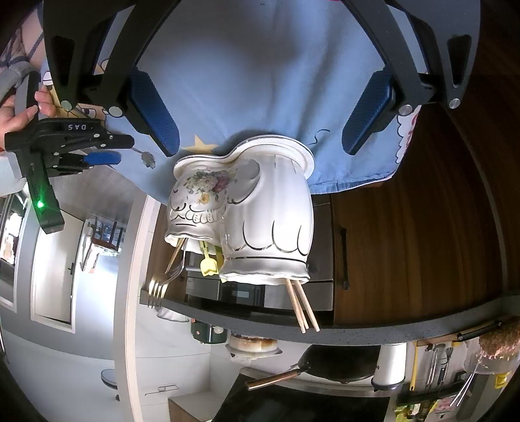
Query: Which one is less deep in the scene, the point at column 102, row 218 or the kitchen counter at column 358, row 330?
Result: the kitchen counter at column 358, row 330
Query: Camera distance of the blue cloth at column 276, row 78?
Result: approximately 0.146 meters
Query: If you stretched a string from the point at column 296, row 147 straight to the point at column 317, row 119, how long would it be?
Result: approximately 0.038 meters
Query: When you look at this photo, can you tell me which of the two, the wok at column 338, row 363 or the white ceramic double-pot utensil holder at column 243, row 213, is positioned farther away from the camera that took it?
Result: the wok
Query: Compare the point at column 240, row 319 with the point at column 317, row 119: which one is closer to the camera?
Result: the point at column 317, row 119
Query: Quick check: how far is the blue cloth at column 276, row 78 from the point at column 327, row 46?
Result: approximately 0.054 meters
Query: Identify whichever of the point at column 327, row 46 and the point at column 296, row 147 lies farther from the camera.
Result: the point at column 296, row 147
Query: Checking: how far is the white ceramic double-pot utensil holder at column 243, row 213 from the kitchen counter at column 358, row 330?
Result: approximately 0.393 meters
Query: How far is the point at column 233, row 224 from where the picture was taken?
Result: approximately 0.171 meters
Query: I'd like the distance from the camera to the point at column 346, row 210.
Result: approximately 0.498 meters
